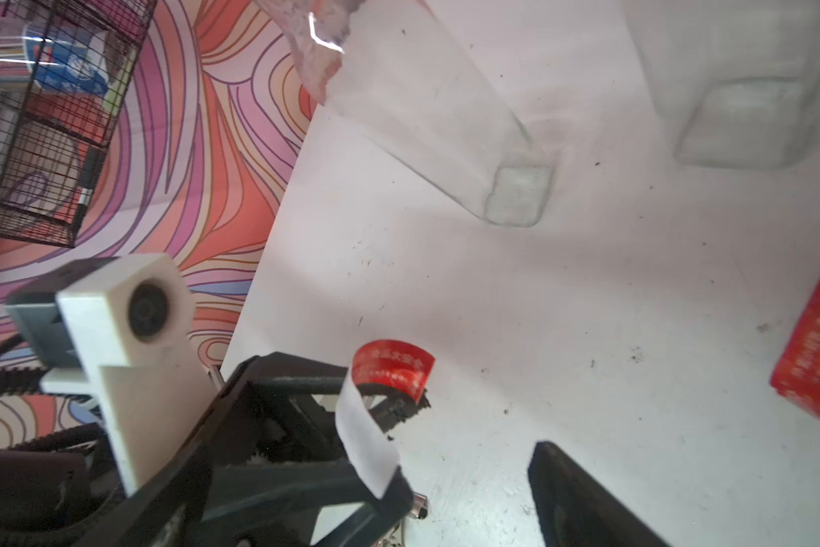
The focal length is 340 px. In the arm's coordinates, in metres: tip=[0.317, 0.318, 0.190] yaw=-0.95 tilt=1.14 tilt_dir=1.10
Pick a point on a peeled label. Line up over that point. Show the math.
Peeled label: at (391, 366)
Spot straight below the gripper: (583, 459)
Error right in the picture ≈ -0.025 m
Error up in the picture ≈ 0.034 m
Picture right, in the arm's axes = (cos(yaw), sin(yaw)) = (cos(-0.95), sin(-0.95)) = (0.582, -0.813)
Picture up, in the arm's axes = (-sin(yaw), cos(yaw)) = (0.813, 0.582)
Move = error right × picture right + error up × picture up = -0.025 × (0.582, -0.813) + 0.034 × (0.813, 0.582) = (0.013, 0.040) m
Target = tip + move = (0.317, 0.318) + (0.013, 0.040) = (0.330, 0.358) m
Distance to move = √(0.013² + 0.040²) = 0.042 m
Lined up before the move (within 0.02 m)? 0.042 ≥ 0.02, so no
